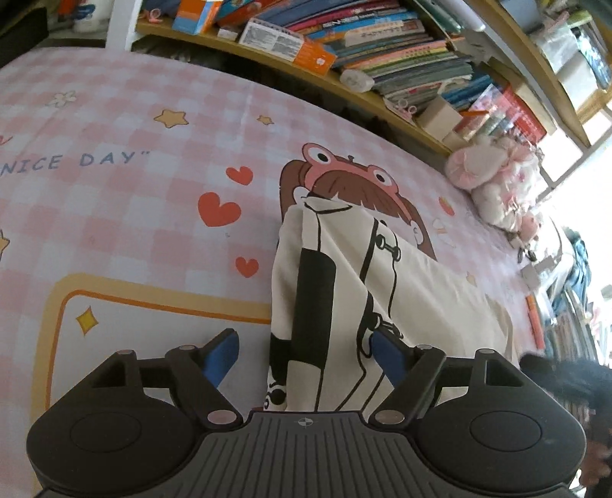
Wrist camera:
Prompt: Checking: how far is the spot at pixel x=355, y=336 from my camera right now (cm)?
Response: 14.2

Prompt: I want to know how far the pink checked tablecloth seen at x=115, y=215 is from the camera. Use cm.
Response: 16.0

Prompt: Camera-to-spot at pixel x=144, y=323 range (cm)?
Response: 13.9

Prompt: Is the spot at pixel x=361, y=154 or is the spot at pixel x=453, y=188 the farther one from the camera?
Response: spot at pixel x=453, y=188

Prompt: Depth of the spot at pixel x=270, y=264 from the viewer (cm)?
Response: 20.1

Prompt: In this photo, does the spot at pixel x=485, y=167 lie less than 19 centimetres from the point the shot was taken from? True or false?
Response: False

